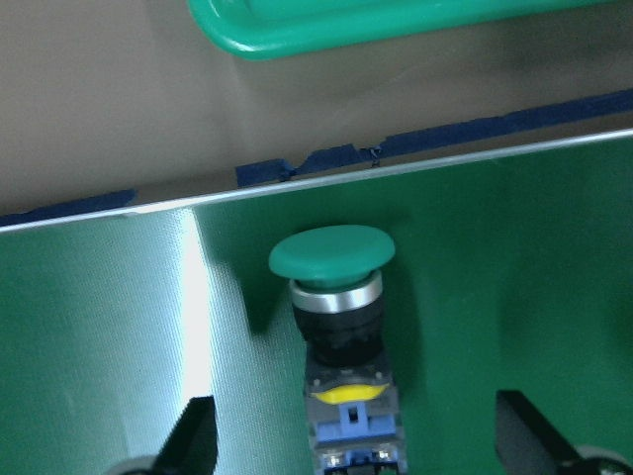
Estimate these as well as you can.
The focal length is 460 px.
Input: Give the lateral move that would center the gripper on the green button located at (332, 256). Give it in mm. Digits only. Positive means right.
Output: -7
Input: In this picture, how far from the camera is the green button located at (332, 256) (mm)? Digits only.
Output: 149
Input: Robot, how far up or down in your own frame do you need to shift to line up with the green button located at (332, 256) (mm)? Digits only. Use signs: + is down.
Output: -52
